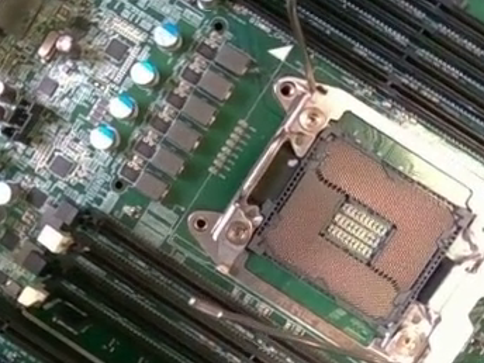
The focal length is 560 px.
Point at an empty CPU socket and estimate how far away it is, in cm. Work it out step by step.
Location: (358, 225)
Edges: (286, 185), (430, 273)
Size in pixels = √((430 - 286)² + (273 - 185)²) = 169 px
Physical size ≈ 5.9 cm
Depth = focal length × physical size / size in pixels = 560 × 5.9 / 169 = 19.6 cm
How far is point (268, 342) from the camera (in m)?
0.20
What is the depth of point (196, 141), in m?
0.19
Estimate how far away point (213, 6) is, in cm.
19.5
